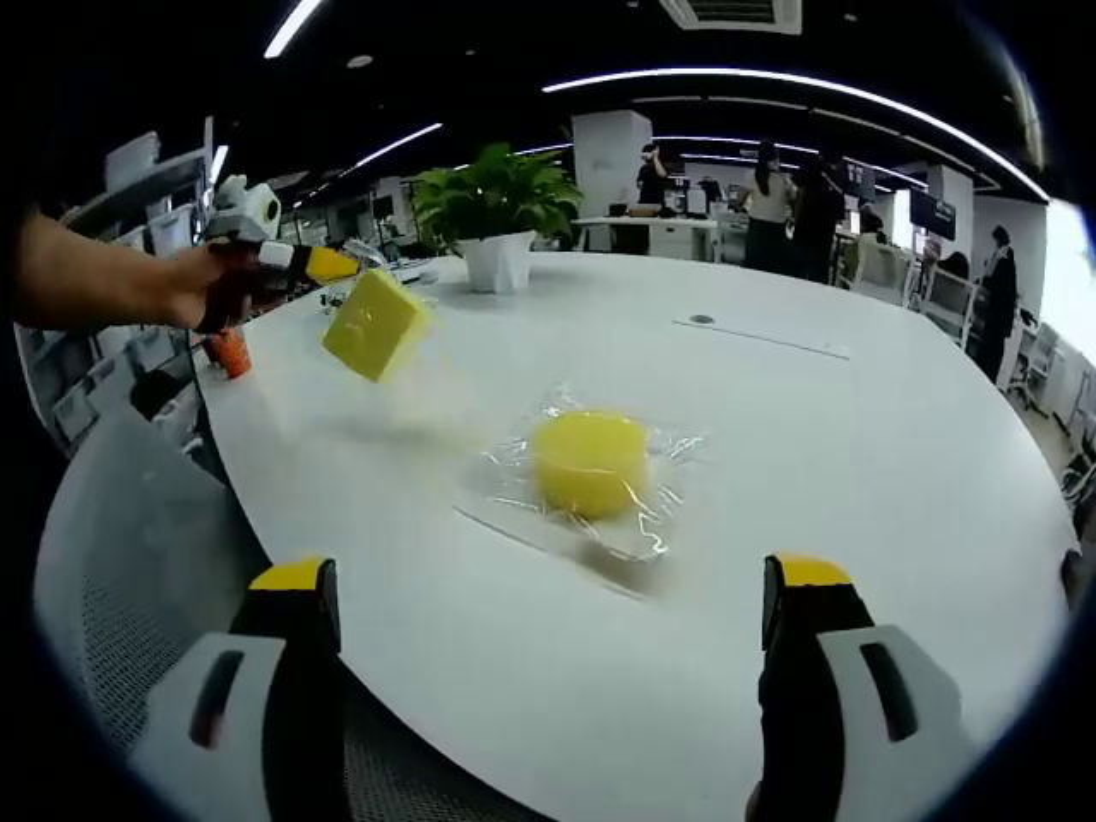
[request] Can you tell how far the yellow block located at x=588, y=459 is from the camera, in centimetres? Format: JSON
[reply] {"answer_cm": 22.6}
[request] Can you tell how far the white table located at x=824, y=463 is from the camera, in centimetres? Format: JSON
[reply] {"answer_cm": 24.2}
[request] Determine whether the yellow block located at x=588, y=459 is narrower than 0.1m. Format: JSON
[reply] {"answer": true}
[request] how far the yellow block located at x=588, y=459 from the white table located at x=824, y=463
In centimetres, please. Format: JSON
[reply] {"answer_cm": 21.3}
